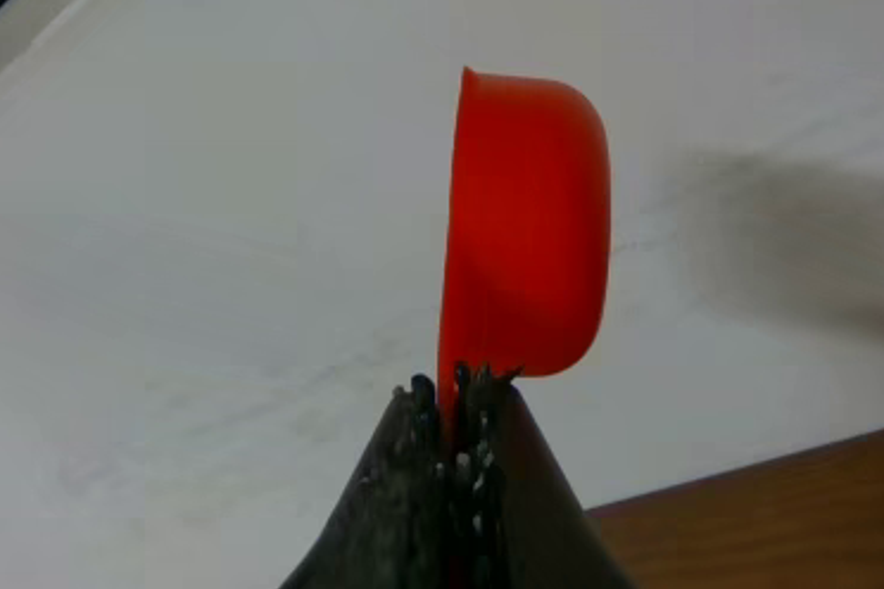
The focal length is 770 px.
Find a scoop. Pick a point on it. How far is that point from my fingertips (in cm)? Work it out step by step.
Where the fingertips would meet: pixel (440, 464), depth ≈ 9.5 cm
Scoop: pixel (526, 260), depth ≈ 10.5 cm
Ahead = object depth − fingertip depth = 10.5 − 9.5 = 1.0 cm
Right of the fingertips ≈ 1.2 cm
Down from the fingertips ≈ -2.4 cm
Distance = √(ahead² + right² + down²) = √(1.0² + 1.2² + (-2.4)²) = 2.9 cm
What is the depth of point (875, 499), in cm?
32.5
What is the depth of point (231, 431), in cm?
44.4
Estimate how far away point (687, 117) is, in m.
0.290
